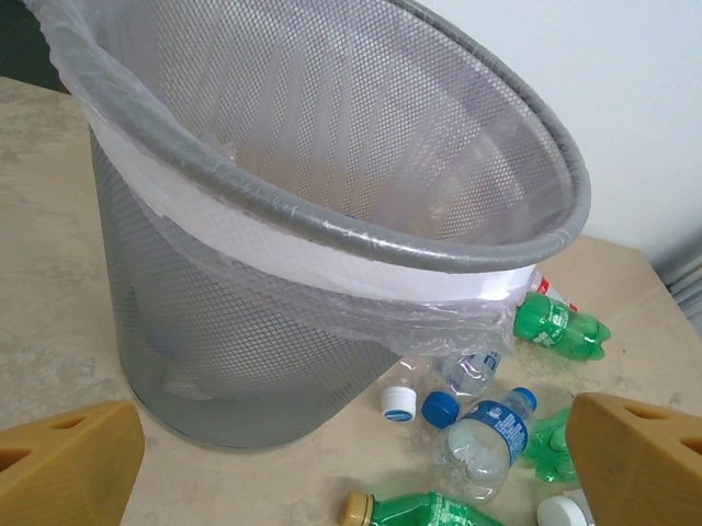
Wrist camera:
I'm curious how wide the blue cap at (440, 408) is. In centimetres, please. Reply in plain English.
Answer:
Side to side, the width of the blue cap at (440, 408) is about 3.2cm.
Give me the width of the white cap at (398, 399), please. In centimetres, please. Reply in plain English.
Answer:
The true width of the white cap at (398, 399) is 3.0cm.
Which is nearer to the camera, would you say: the green bottle at (546, 322) or the white cap at (398, 399)? Reply in plain English.
Answer:
When the green bottle at (546, 322) and the white cap at (398, 399) are compared by distance to the camera, the closer is the white cap.
